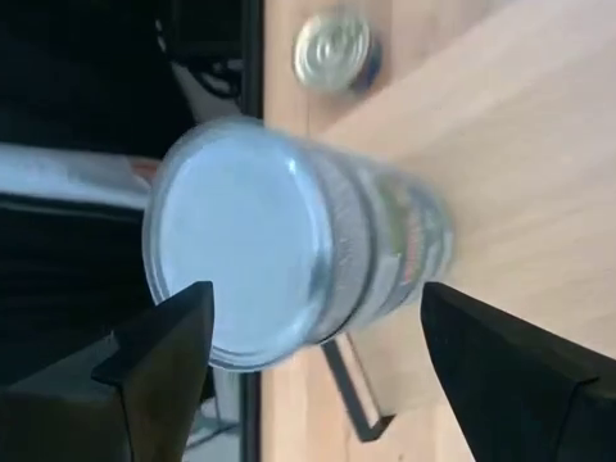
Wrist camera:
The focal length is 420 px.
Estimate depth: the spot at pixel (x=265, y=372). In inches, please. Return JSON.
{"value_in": 20.1}

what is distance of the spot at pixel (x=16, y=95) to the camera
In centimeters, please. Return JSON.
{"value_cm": 102.2}

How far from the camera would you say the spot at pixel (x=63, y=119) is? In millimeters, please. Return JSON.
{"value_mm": 1103}

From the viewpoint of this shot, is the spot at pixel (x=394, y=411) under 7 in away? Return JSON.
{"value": false}

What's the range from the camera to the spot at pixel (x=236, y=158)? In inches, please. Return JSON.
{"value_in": 5.3}

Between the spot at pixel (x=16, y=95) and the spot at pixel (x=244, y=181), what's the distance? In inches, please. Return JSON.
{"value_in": 47.4}

